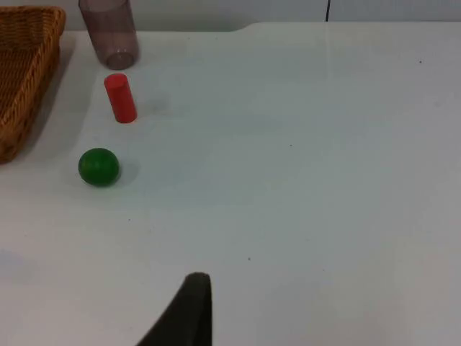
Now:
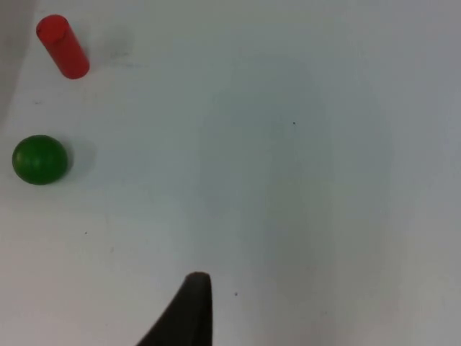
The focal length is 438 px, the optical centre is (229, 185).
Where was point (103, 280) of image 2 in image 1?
[141, 253]
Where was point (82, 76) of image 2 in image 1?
[131, 121]
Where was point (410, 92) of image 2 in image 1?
[382, 127]
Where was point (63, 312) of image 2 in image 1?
[108, 275]
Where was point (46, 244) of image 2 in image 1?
[97, 229]
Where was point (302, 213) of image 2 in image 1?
[302, 205]
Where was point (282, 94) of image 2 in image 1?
[283, 129]
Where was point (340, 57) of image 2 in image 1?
[326, 107]
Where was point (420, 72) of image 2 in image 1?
[388, 114]
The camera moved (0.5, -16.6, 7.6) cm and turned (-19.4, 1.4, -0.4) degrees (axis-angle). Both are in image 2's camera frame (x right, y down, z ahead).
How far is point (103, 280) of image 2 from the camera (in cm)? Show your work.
Match in image 1: (141, 253)
Lens distortion: small
With the camera's turn undone = (141, 253) rotated by (19.4, -1.4, 0.4) degrees = (129, 103)
Disparity in y = 103 - 280 = -177 px
Pixels from centre = 103 - 185 = -82 px
Depth = (focal length · move down - pixels from centre · move ahead) / disparity = (438 · (-16.6) - (-82) · 7.6) / (-177) = (-7270.8 - (-623.2)) / (-177) = -6647.6 / (-177) = 37.6 cm
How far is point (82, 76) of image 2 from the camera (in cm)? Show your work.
Match in image 1: (131, 121)
Lens distortion: small
With the camera's turn undone = (131, 121) rotated by (19.4, -1.4, 0.4) degrees = (108, -47)
Disparity in y = -47 - 76 = -123 px
Pixels from centre = -47 - 185 = -232 px
Depth = (focal length · move down - pixels from centre · move ahead) / disparity = (438 · (-16.6) - (-232) · 7.6) / (-123) = (-7270.8 - (-1763.2)) / (-123) = -5507.6 / (-123) = 44.8 cm
